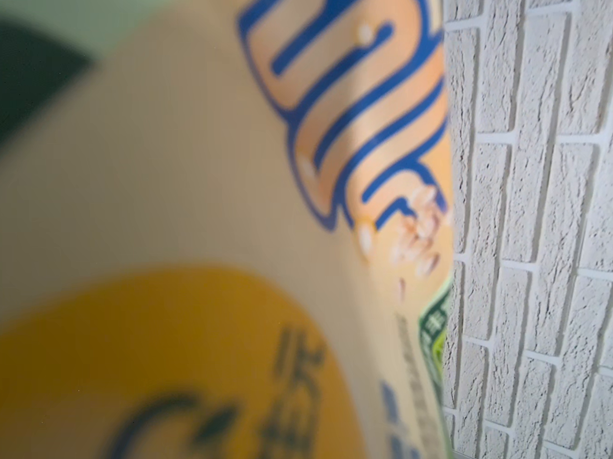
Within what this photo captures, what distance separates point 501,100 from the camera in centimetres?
38.4

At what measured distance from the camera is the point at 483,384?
53.2 cm

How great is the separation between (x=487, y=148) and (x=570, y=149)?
98 mm

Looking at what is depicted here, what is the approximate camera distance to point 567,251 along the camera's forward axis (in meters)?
0.397

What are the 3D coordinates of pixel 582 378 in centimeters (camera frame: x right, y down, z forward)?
(43.2, 21.8, 44.0)

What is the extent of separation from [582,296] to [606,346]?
0.080m

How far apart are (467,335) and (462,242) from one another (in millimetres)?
166

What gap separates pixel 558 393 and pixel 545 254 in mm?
234

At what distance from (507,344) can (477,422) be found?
0.613ft

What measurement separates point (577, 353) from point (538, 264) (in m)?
0.149

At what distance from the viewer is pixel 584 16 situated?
1.037ft

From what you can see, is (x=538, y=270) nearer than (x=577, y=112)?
No

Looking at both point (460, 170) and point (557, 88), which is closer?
point (557, 88)

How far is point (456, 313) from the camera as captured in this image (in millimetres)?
514

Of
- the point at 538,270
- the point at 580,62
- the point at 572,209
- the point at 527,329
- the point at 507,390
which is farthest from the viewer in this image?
the point at 507,390

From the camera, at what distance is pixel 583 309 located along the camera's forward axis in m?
0.409

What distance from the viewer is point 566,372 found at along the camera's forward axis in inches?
17.70

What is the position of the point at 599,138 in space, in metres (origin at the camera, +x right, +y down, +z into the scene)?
(0.365, -0.105, 0.342)

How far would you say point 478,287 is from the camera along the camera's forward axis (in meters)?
0.480

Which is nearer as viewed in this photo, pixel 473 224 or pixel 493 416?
pixel 473 224

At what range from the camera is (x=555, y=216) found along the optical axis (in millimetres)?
393

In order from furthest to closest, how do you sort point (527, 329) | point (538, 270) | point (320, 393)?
point (527, 329) → point (538, 270) → point (320, 393)

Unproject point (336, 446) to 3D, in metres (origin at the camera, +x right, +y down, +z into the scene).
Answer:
(0.007, 0.045, 0.068)
